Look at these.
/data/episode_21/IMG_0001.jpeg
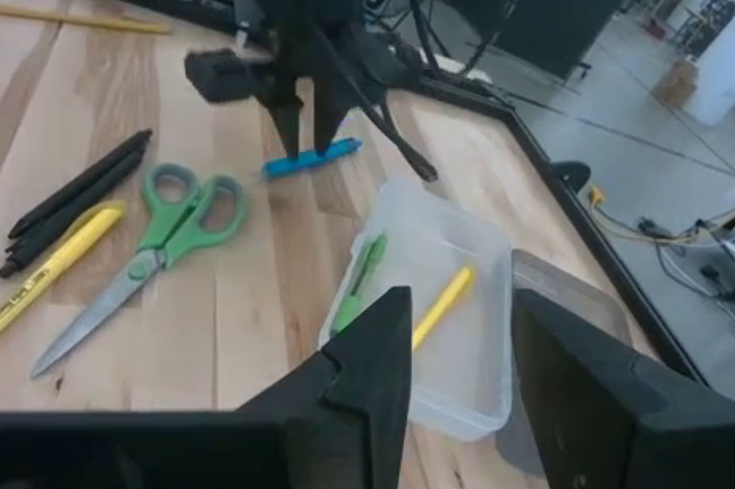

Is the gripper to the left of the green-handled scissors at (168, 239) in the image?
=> no
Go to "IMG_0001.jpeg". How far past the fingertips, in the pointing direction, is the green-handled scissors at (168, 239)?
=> Looks like 8.8 in.
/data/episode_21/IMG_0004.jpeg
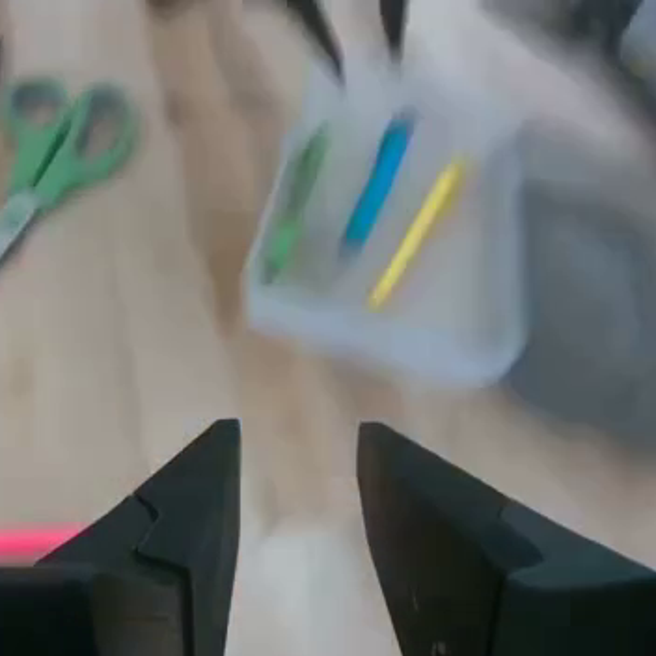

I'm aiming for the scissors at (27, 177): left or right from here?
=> Left, no doubt.
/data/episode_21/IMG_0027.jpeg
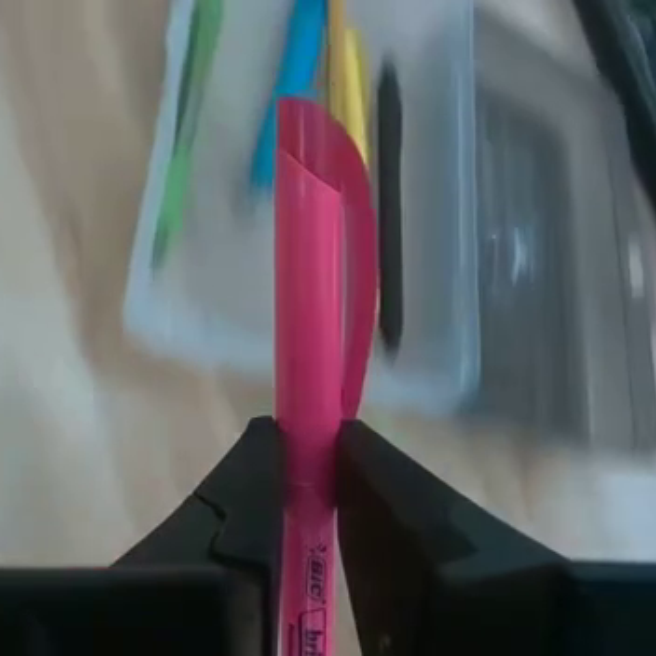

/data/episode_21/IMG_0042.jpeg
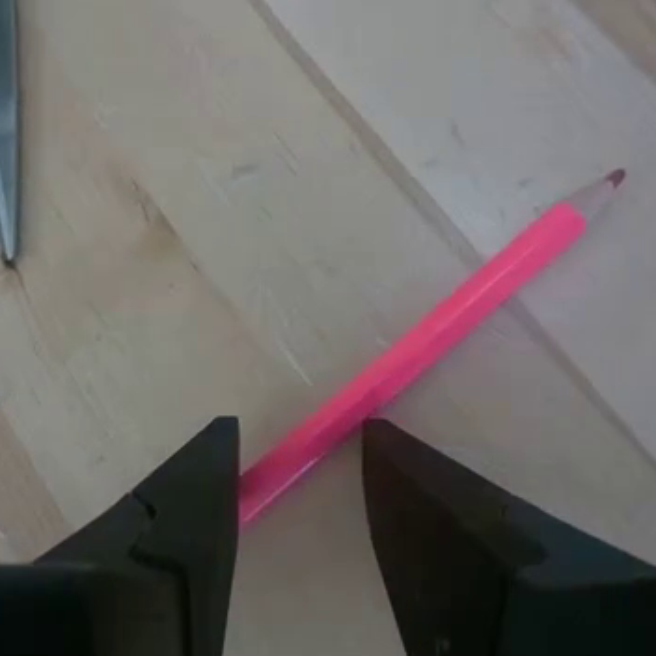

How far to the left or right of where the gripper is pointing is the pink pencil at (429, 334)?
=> Best guess: 0.9 in right.
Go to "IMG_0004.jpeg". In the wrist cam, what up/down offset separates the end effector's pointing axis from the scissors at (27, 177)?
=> That's 0.9 in up, gripper frame.
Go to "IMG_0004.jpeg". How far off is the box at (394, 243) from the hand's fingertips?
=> Looks like 10.2 in.
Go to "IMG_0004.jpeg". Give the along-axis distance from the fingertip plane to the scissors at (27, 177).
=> I'd say 8.9 in.
